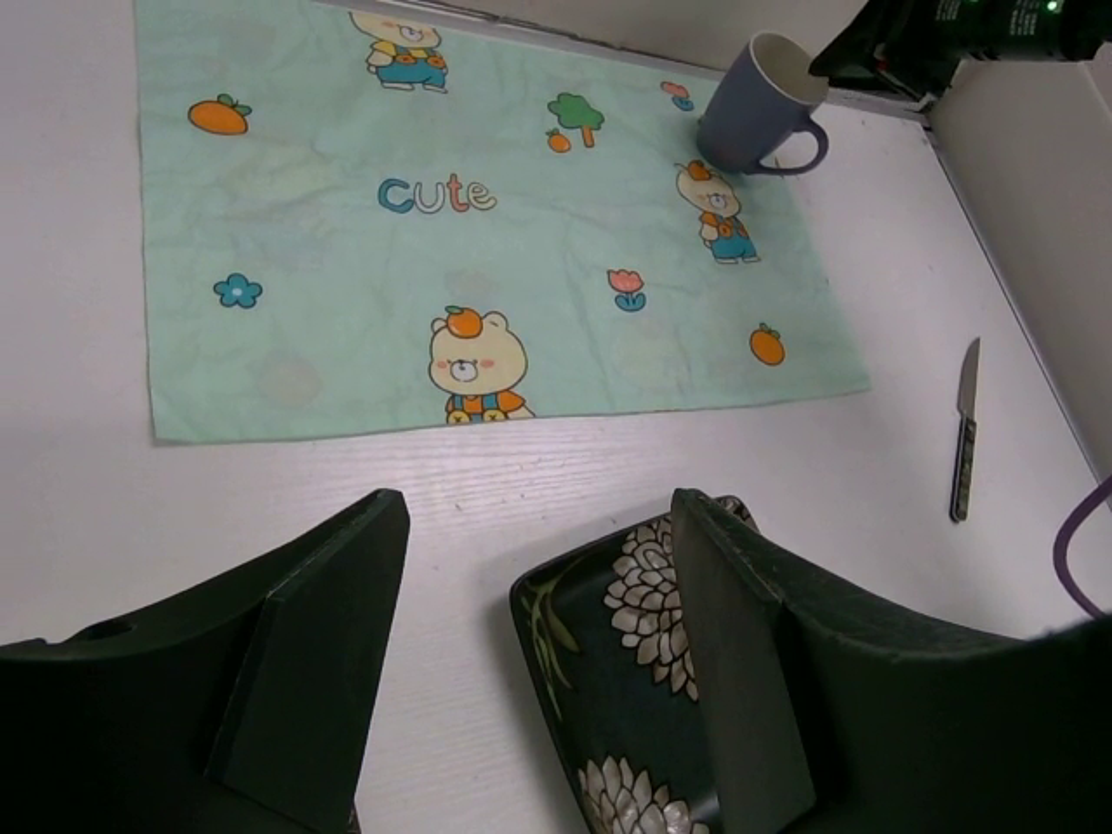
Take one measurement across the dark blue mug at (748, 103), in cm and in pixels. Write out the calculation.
True size ~ 9.7 cm
Edge pixels: (709, 103), (820, 103)
Apparent size = 820 - 709 = 111 px
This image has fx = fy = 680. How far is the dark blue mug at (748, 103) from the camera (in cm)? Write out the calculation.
Depth = focal length * true size / apparent size = 680 * 9.7 / 111 = 59.4 cm
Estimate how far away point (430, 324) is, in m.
0.458
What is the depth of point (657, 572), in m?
0.444
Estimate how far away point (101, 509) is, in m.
0.343
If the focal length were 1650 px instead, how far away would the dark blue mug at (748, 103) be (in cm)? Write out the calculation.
Depth = focal length * true size / apparent size = 1650 * 9.7 / 111 = 144.2 cm
